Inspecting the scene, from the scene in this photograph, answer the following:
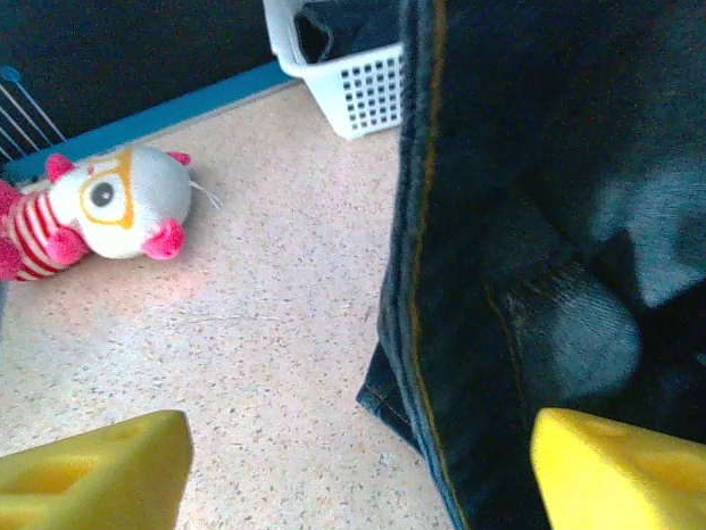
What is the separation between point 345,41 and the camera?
1.575 ft

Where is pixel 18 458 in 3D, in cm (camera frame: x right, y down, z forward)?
(-5.3, 3.1, 7.0)

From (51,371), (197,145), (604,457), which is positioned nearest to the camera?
(604,457)

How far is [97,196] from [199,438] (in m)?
0.221

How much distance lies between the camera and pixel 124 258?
43.3 cm

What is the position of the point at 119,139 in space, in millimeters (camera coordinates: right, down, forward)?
(-319, -172, 607)

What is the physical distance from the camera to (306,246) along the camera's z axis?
403 mm

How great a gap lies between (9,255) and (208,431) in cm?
24.6

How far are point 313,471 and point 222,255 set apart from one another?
21.4cm

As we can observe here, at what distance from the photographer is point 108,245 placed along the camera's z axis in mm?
385

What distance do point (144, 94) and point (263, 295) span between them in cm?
39.3

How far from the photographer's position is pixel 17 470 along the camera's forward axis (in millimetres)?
67

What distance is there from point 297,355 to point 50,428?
19.8 cm

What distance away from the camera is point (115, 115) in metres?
0.602

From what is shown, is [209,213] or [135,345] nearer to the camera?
[135,345]

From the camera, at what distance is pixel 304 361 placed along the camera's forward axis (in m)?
0.336

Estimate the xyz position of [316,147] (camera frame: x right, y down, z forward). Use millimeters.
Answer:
(-40, -128, 485)

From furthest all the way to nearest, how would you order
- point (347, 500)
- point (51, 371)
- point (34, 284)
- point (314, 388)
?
point (34, 284)
point (51, 371)
point (314, 388)
point (347, 500)

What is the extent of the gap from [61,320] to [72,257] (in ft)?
0.195

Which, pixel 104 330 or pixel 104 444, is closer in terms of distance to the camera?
pixel 104 444

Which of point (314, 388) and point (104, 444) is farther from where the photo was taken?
point (314, 388)

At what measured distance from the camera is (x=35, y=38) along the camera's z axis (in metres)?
0.509

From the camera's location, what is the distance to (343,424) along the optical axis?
0.303 m
